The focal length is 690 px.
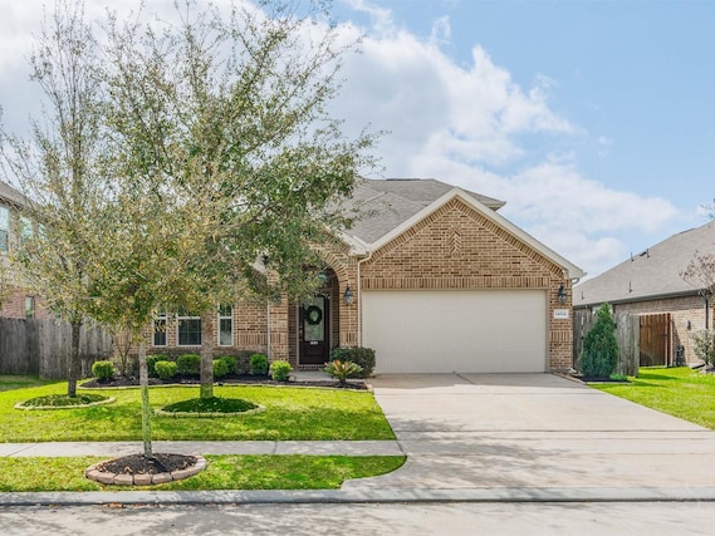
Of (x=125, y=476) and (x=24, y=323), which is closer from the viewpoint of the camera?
(x=125, y=476)

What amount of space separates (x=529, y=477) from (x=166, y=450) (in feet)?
14.8

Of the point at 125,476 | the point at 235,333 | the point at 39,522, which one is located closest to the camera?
the point at 39,522

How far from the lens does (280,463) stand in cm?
814

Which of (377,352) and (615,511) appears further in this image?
(377,352)

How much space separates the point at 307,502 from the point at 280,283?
5886mm

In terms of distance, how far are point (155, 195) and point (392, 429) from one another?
16.0 feet

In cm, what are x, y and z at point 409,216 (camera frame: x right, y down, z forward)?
(139, -139, 1868)

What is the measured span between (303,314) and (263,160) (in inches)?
328

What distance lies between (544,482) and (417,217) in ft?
35.8

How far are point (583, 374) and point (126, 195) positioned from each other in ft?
43.4

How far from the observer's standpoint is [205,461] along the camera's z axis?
26.7ft

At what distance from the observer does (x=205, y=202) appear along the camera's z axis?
858cm

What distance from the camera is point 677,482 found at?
7569 millimetres

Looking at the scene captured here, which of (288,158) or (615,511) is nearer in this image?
(615,511)

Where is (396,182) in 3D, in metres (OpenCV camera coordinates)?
(1.35, -2.97, 24.07)

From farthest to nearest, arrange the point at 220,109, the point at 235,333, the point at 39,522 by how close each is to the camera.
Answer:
the point at 235,333 > the point at 220,109 > the point at 39,522

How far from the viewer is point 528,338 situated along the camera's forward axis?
60.0 ft

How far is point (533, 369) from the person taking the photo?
59.8 ft

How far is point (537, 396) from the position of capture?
46.4 feet

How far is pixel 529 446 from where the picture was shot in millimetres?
9407

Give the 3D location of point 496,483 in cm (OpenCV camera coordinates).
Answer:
(149, 232, 745)

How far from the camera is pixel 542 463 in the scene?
840cm
